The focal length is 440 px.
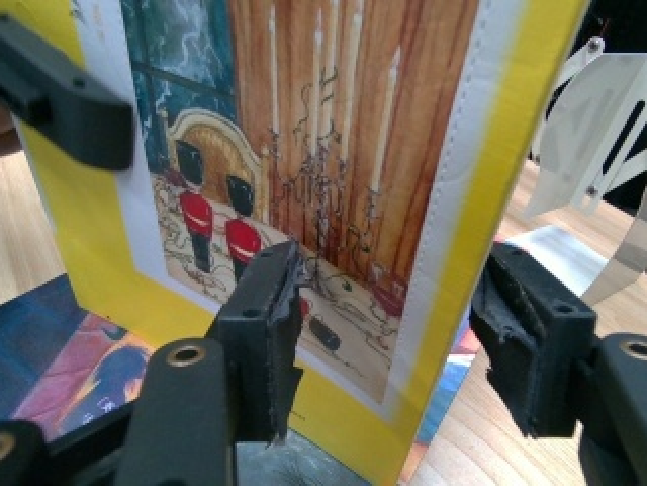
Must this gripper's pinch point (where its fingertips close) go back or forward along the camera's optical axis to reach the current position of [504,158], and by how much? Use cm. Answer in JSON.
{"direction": "back", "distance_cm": 4.0}

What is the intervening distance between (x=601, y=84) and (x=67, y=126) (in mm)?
358

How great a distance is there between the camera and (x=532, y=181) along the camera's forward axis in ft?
1.547

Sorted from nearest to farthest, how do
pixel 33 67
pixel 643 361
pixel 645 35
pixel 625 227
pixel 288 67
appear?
pixel 643 361, pixel 288 67, pixel 33 67, pixel 625 227, pixel 645 35

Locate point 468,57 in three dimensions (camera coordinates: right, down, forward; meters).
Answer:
(0.020, -0.026, 0.060)

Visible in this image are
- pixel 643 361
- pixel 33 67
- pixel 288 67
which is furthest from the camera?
pixel 33 67

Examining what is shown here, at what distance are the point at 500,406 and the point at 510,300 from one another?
181 millimetres

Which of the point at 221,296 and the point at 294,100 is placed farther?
the point at 221,296

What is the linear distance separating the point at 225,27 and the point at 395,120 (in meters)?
0.043

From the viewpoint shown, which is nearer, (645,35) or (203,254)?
(203,254)

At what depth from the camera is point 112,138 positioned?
120mm

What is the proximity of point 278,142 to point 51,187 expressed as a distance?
0.101m

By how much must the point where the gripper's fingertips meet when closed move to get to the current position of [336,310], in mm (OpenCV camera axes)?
(-12, 11, 5)

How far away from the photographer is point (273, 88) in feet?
0.311

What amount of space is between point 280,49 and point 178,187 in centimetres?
5.3

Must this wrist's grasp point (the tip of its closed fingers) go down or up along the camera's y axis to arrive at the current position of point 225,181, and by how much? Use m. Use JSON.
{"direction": "up", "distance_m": 0.023}

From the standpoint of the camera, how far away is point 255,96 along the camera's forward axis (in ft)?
0.321

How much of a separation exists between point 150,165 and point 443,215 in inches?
3.50

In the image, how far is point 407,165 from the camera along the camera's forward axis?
3.28 inches

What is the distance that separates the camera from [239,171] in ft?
0.367

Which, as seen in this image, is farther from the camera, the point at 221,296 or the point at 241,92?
the point at 221,296

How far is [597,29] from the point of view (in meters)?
1.764

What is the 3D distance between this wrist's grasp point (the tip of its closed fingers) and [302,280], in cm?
2.2

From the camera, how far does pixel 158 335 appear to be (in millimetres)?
171

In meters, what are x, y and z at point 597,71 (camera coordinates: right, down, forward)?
(0.203, -0.127, 0.311)

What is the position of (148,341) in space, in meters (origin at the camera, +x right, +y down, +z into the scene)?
(-0.068, 0.038, 0.176)

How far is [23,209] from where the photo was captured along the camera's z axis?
30.7 cm
